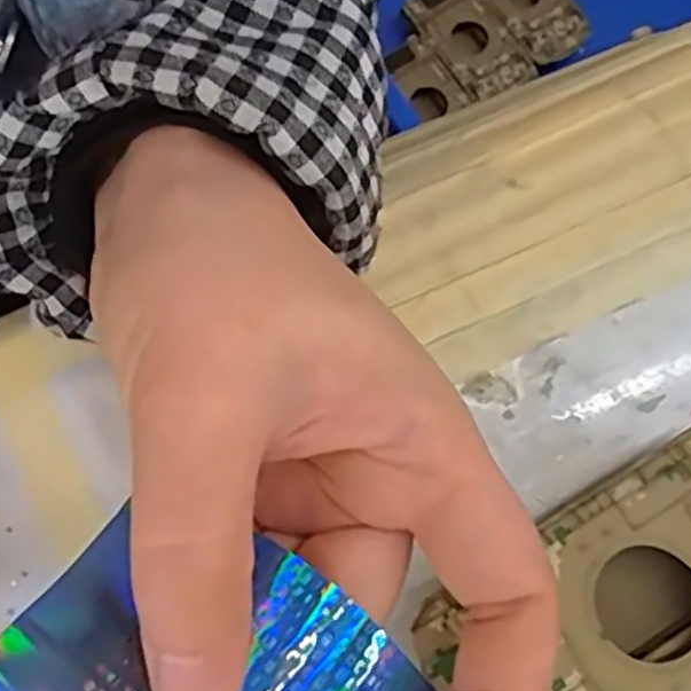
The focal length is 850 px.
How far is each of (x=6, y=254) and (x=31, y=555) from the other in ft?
0.254

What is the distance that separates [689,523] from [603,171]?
9.6 centimetres

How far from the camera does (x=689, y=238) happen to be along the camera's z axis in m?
0.246

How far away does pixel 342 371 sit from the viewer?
0.528 feet

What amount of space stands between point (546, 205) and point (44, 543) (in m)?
0.162

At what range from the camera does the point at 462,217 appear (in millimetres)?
234

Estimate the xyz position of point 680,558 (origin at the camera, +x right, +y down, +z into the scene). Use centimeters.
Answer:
(7.5, 4.8, 20.3)

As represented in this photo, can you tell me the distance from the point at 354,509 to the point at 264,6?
0.380ft

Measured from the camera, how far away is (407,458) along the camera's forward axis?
0.538 feet

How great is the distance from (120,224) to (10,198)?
0.156 ft

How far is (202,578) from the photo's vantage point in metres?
0.139

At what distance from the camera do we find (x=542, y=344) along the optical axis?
0.779 ft

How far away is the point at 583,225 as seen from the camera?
0.237 metres

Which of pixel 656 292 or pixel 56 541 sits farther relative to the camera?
pixel 656 292

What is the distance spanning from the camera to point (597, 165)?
0.241m

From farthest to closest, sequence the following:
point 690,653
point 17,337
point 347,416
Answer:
point 17,337 > point 690,653 > point 347,416

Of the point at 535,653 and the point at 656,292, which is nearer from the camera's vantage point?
the point at 535,653

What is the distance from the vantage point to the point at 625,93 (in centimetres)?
25.0

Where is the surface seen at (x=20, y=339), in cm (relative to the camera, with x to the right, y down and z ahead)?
(-8.9, -0.2, 22.5)

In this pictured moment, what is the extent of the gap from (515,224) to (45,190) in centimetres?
12.6

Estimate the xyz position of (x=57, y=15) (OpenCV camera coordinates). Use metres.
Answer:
(-0.073, -0.084, 0.206)

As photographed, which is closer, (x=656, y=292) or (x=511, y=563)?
(x=511, y=563)

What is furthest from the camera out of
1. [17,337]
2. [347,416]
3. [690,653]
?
[17,337]
